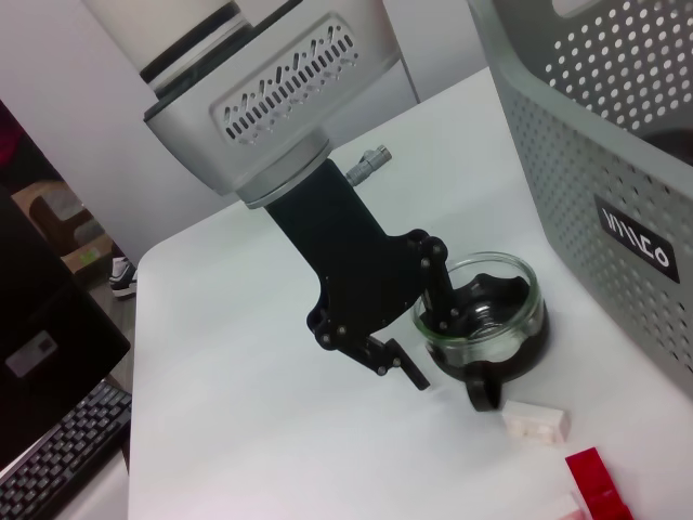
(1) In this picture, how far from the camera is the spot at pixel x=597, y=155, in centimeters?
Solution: ~27.7 centimeters
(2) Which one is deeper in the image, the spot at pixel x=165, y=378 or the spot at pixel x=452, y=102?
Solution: the spot at pixel x=452, y=102
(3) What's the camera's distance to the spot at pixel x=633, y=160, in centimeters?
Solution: ~23.7 centimeters
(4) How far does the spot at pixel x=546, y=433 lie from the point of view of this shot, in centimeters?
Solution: ~33.7 centimeters
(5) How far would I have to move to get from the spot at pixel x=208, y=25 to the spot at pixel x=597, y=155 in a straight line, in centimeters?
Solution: ~16.4 centimeters
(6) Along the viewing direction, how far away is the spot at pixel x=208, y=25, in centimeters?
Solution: ~24.1 centimeters
